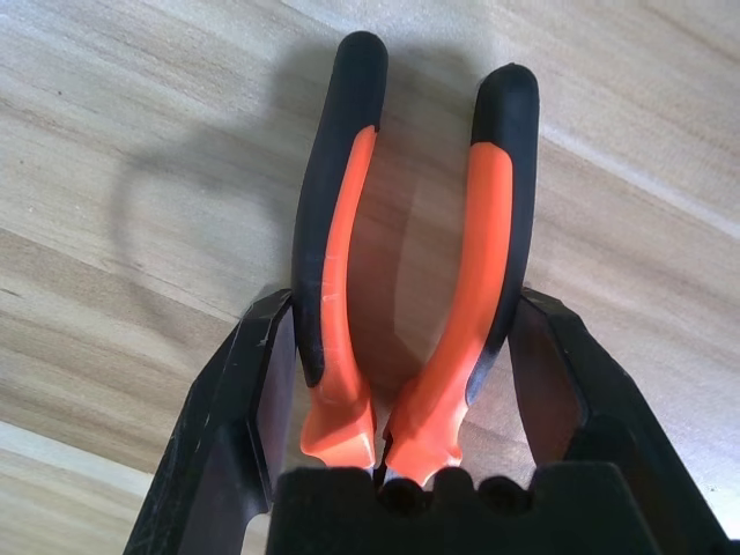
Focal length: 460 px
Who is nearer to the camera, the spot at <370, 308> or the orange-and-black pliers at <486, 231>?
the orange-and-black pliers at <486, 231>
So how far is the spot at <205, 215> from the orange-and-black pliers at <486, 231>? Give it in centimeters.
7.0 centimeters
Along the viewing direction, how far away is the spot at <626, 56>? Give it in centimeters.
11.0 centimeters
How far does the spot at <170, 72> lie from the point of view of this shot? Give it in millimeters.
109 millimeters
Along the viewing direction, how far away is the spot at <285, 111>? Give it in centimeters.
11.2 centimeters
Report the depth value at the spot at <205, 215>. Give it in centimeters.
11.8 centimeters
